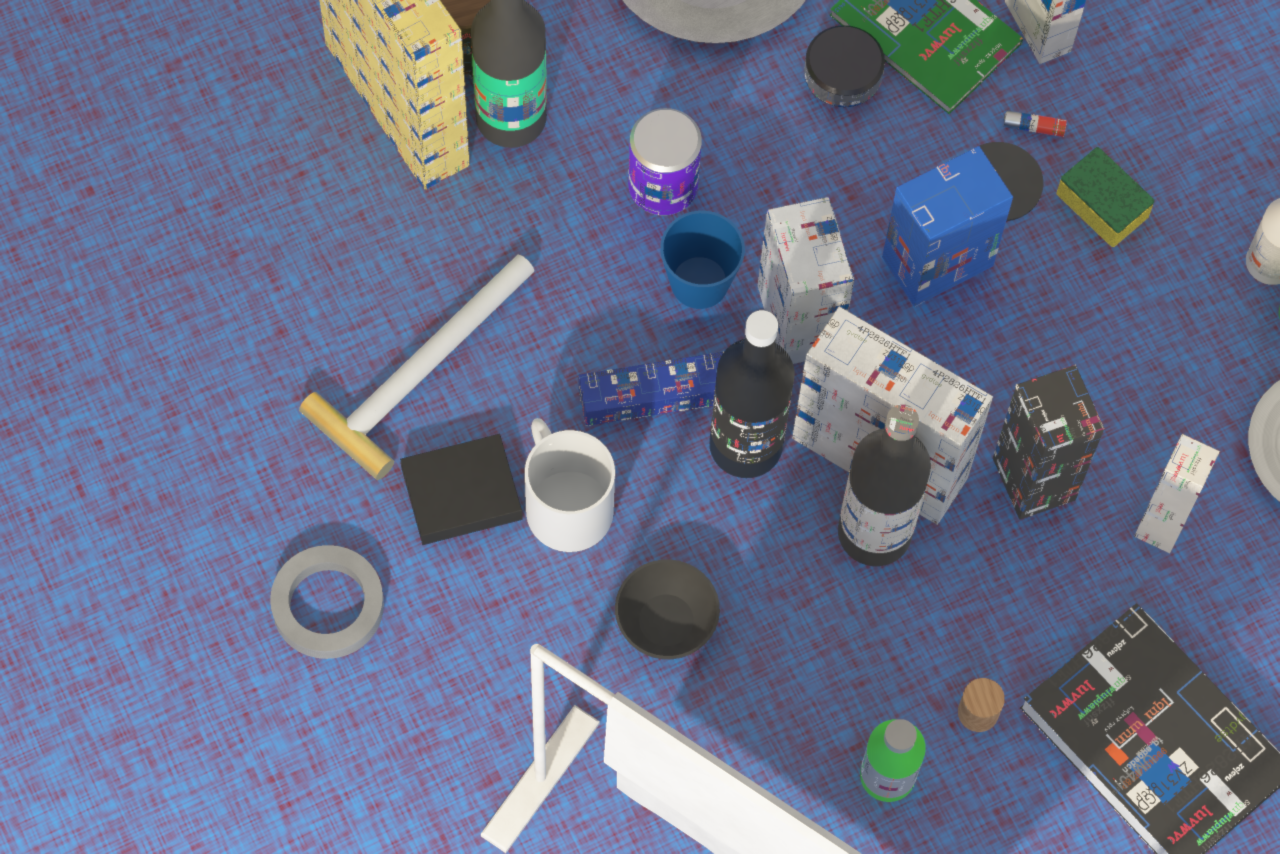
Q1. Measure the sponge @ (1105, 196) to the box @ (461, 489), straight line.
A1. 2.4 feet

Q2. Please report the distance between the lens and the spot at (778, 458).
A2. 11.0 feet

Q3. In the actual world, the spot at (778, 458) is how far from the spot at (1084, 682)?
A3. 1.3 feet

Q4. Can you tell how far the spot at (1051, 714) is from the camera?
A4. 10.6 feet

